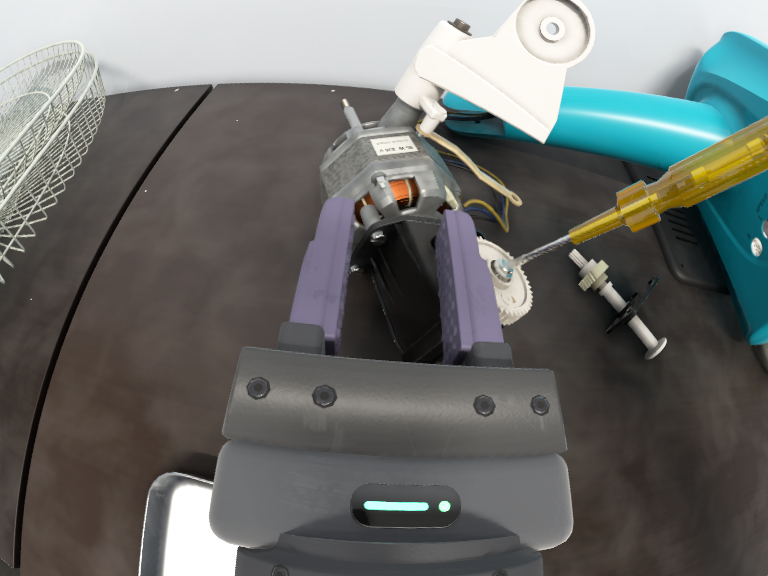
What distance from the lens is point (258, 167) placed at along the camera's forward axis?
270mm

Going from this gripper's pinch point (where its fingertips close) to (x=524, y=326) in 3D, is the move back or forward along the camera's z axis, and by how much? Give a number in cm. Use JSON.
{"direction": "forward", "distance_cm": 9.1}

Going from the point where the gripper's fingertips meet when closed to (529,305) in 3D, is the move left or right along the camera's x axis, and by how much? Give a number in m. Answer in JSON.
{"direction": "right", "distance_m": 0.056}

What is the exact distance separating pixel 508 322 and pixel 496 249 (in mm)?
35

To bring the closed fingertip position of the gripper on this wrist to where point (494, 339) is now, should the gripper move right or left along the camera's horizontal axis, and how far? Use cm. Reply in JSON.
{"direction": "right", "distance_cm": 2.4}

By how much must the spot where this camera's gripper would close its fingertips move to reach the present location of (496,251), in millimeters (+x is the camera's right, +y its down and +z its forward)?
(45, 8, 26)

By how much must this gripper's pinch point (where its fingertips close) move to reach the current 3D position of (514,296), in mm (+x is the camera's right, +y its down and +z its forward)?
(49, 28, 14)

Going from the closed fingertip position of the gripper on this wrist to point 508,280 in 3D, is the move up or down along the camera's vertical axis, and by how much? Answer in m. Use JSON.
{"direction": "down", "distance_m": 0.021}

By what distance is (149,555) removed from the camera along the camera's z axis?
0.386 ft

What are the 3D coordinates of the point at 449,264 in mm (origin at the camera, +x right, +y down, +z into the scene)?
(20, -7, 109)

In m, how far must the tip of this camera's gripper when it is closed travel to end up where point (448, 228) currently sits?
0.021

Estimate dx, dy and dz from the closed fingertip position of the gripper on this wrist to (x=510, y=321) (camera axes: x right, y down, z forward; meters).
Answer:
(0.046, 0.038, 0.011)

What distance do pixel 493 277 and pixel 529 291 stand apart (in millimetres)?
23

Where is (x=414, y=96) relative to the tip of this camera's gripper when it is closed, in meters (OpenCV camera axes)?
(0.012, -0.079, 0.048)

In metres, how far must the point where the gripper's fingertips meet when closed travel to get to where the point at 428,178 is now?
0.058

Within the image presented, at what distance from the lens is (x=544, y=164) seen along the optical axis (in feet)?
1.016

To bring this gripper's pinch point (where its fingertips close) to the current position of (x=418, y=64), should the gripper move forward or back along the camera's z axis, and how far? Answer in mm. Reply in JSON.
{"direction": "forward", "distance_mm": 34}

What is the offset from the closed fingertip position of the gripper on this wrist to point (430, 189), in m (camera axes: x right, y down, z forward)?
(0.018, -0.024, 0.043)

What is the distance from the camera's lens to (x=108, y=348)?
18.3 cm

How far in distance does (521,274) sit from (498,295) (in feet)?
0.078
